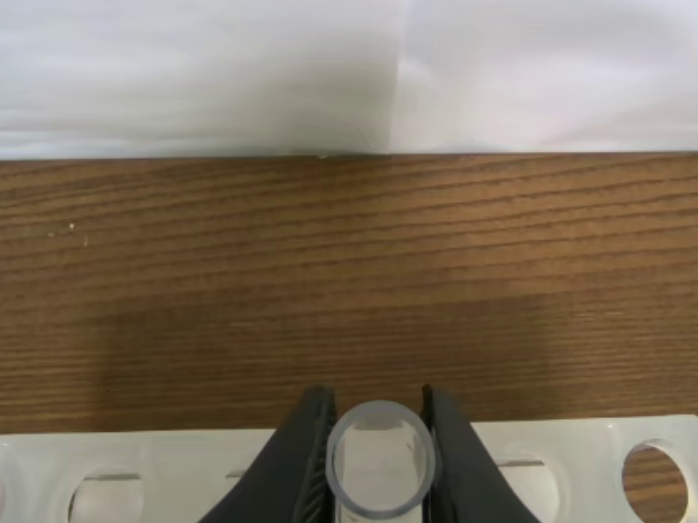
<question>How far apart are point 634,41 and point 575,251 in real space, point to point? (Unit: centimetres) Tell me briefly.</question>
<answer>They're about 9.1 cm apart.</answer>
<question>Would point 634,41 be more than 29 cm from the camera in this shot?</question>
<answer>no</answer>
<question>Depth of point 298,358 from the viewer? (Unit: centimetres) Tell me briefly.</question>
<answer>Maybe 21.9 cm.</answer>
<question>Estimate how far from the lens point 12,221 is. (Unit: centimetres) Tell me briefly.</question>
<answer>25.2 cm or so.</answer>
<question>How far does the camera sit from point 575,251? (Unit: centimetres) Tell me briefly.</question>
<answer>That's 23.9 cm.</answer>
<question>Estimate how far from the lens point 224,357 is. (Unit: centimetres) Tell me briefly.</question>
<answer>Somewhere near 22.0 cm.</answer>
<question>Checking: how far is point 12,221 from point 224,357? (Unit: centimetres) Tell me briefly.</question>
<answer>Roughly 12.4 cm.</answer>
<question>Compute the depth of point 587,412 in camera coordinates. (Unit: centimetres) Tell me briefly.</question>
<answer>Looks like 20.7 cm.</answer>
